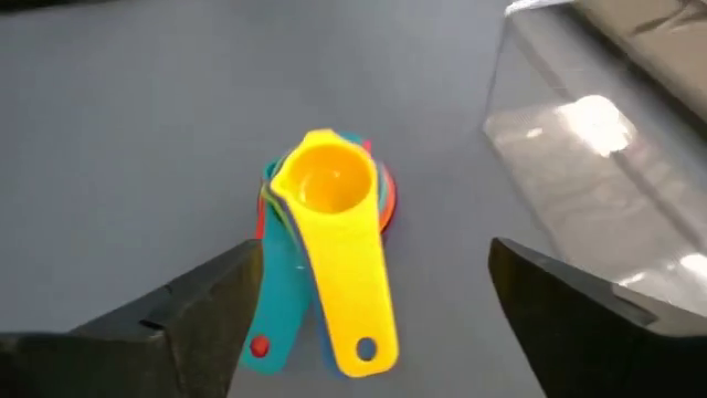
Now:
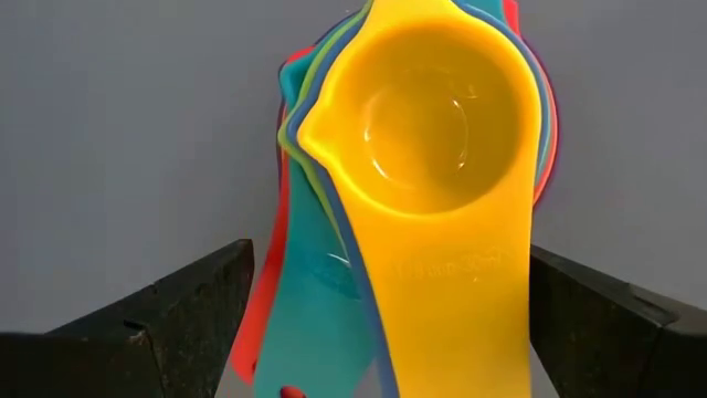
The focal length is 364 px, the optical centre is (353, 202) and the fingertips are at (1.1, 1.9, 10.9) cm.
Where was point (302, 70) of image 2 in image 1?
[272, 165]
